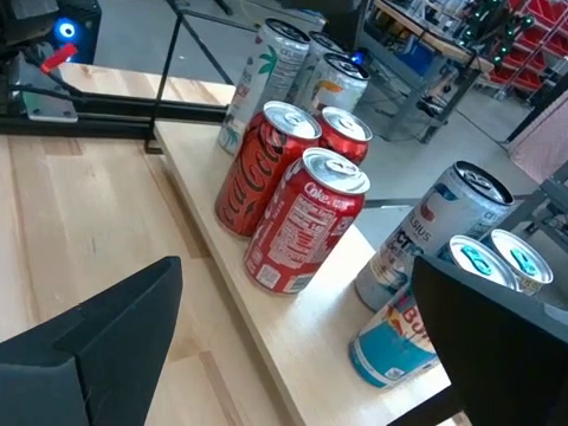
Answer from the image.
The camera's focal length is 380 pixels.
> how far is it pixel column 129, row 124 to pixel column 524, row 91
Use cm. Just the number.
671.2
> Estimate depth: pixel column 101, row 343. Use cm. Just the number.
6.3
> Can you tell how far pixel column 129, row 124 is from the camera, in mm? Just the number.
481
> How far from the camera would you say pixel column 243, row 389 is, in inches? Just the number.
12.4
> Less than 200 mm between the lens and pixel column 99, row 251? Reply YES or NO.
NO
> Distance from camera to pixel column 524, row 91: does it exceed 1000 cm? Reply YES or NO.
NO
